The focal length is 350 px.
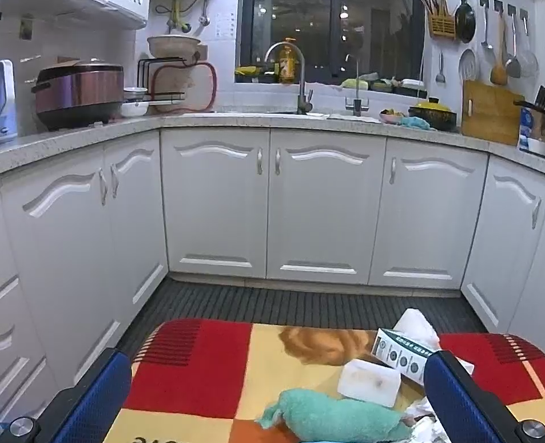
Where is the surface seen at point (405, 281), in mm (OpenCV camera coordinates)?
(600, 260, 1491)

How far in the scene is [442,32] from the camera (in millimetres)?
1557

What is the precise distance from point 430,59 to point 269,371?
192.2 cm

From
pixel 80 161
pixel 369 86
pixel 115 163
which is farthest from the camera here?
pixel 369 86

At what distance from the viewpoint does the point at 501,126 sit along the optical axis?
1415 millimetres

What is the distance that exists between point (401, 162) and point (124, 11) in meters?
1.31

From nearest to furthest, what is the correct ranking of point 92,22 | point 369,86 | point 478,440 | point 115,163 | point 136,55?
1. point 478,440
2. point 115,163
3. point 92,22
4. point 136,55
5. point 369,86

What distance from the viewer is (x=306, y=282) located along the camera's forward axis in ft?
5.05

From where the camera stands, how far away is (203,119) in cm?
133.0

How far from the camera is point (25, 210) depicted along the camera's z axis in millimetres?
625

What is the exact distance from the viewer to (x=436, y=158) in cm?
131.4

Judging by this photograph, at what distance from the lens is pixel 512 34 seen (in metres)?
1.32

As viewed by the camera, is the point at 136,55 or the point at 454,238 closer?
the point at 454,238

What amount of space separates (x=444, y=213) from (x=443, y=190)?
0.333ft

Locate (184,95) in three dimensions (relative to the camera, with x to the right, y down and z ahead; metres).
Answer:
(-0.483, -0.705, 1.827)

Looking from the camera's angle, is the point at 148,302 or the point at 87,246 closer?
the point at 87,246

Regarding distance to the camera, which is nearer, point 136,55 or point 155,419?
point 155,419

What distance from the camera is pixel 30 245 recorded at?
64.6 centimetres

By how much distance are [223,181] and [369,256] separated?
692 mm

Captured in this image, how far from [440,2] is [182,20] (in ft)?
4.61

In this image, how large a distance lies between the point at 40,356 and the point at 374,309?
1258 mm

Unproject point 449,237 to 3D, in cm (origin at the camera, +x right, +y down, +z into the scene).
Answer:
(77.7, 5.5, 141.2)

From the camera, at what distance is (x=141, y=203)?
1258 millimetres
